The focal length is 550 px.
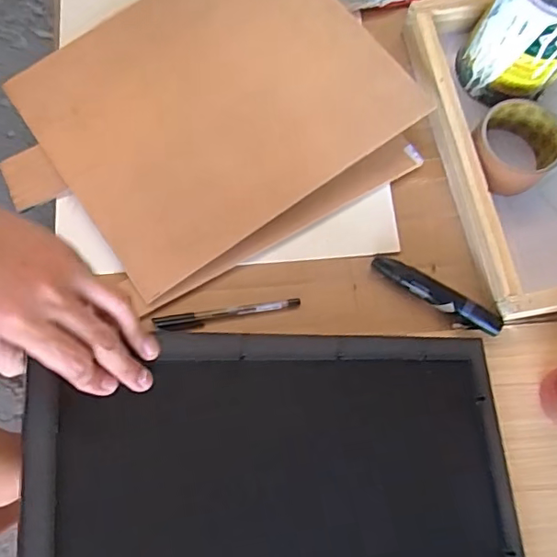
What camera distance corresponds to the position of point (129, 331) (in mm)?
348

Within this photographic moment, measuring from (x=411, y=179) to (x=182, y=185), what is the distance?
24.4 centimetres

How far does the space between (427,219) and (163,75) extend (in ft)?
1.028

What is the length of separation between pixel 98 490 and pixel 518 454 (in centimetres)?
37.4

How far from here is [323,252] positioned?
22.57 inches

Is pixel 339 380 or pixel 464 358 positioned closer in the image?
pixel 339 380

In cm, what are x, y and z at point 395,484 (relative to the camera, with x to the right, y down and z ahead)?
(9.6, 17.0, 45.9)

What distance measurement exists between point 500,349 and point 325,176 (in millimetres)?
240

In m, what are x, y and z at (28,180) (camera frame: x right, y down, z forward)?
(-0.266, -0.104, 0.571)

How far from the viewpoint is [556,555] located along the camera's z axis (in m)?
0.494

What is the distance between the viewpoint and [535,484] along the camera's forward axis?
51.2 cm

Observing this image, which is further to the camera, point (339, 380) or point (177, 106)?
point (177, 106)

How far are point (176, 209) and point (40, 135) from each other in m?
0.171

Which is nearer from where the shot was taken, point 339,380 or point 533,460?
point 339,380

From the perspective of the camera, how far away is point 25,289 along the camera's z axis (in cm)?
30.3

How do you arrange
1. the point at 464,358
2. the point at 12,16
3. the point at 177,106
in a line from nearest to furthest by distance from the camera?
the point at 464,358
the point at 177,106
the point at 12,16

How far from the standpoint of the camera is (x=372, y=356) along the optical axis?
46.8cm

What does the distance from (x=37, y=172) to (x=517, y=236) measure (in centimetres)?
51.3

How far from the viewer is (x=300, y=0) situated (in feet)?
2.062

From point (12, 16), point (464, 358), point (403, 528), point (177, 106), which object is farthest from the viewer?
point (12, 16)

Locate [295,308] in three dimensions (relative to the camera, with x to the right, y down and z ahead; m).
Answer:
(0.016, 0.030, 0.546)

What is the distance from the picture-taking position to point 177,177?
1.817 feet

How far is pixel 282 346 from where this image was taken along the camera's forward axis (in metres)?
0.424
